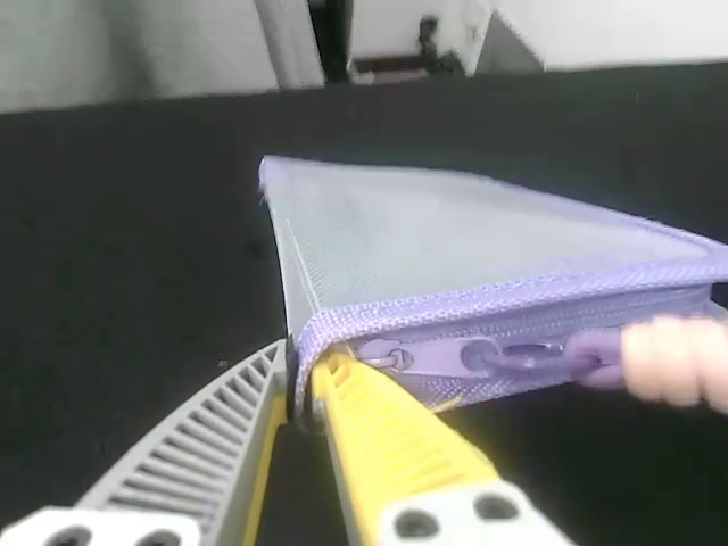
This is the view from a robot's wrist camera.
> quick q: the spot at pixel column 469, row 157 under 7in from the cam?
no
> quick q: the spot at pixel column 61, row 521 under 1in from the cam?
no
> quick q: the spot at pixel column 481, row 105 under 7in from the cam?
no
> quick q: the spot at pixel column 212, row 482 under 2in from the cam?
no
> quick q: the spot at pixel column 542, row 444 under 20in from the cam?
yes
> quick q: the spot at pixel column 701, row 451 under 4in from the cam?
no
